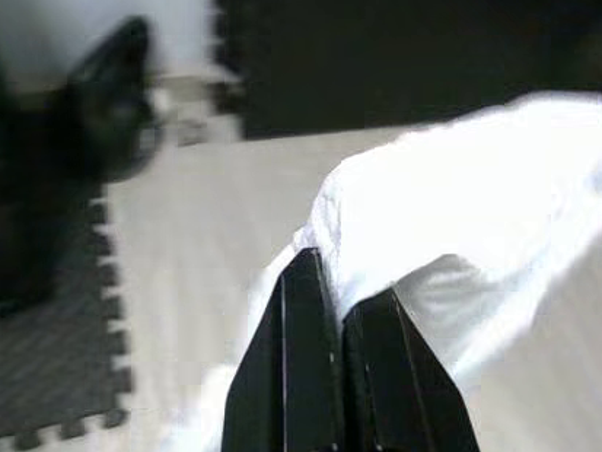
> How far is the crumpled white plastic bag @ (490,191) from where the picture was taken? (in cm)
Approximately 11.4cm.
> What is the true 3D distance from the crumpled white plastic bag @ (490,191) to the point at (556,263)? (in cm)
Approximately 1.9cm.
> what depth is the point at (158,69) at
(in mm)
Approximately 987mm.
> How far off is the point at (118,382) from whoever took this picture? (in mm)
Approximately 779mm.
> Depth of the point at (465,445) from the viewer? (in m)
Approximately 0.071m.
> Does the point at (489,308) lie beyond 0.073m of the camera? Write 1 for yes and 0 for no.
1
